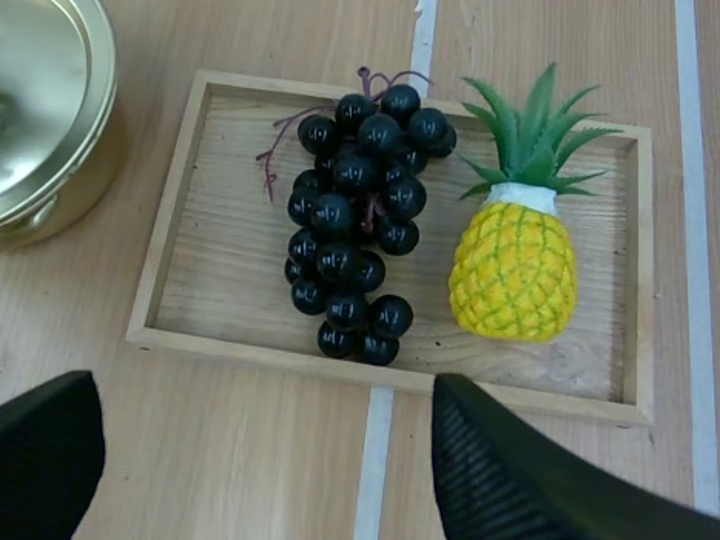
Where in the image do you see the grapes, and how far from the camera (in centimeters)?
(353,221), 28.6 centimeters

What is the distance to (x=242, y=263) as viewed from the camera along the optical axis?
1.080ft

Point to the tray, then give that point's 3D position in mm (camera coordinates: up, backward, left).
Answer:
(168, 249), at (11, -323, 105)

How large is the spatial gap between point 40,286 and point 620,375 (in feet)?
1.044

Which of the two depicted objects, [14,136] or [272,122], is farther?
[272,122]

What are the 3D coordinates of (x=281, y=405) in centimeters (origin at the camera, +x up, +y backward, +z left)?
(-7.1, -31.9, 4.2)

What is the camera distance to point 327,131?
1.010ft

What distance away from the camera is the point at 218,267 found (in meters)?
0.328

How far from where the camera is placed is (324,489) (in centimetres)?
30.8

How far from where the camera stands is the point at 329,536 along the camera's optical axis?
30.3cm

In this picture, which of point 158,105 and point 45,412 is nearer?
point 45,412

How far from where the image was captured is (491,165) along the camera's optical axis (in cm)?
34.4

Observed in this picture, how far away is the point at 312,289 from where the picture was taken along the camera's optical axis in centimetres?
29.2

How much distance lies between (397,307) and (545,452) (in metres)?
0.206

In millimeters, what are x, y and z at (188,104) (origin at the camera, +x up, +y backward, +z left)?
(95, -336, 98)

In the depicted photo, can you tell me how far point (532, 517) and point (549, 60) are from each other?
13.88 inches

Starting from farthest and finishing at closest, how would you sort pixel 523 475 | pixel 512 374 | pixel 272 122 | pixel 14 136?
1. pixel 272 122
2. pixel 512 374
3. pixel 14 136
4. pixel 523 475

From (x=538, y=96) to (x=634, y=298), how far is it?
0.116 meters

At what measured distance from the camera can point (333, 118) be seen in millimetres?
346
